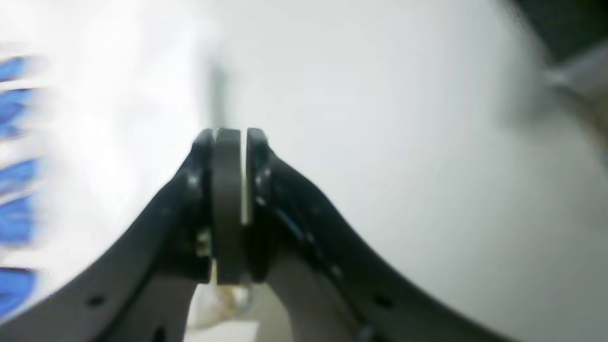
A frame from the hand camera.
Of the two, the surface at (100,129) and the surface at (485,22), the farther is the surface at (485,22).
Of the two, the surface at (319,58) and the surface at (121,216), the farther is the surface at (319,58).
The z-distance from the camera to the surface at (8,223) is 21 cm.
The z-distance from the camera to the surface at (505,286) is 25 cm.
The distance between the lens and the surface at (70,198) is 22 cm.
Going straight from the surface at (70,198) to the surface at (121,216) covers 4 cm.
